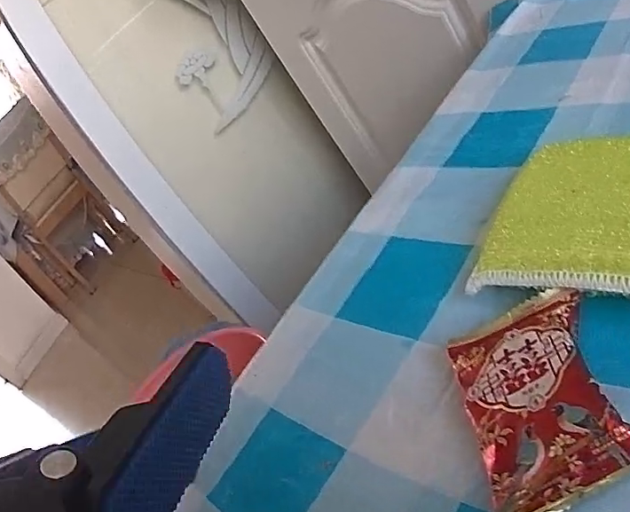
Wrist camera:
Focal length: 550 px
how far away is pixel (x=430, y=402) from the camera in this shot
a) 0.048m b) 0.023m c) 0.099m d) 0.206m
d
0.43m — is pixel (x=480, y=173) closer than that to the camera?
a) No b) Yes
b
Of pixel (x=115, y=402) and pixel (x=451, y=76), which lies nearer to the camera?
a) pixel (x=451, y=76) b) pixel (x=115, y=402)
a
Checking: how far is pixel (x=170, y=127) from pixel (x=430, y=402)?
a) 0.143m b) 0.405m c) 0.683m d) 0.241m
c
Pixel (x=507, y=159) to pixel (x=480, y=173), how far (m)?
0.017m
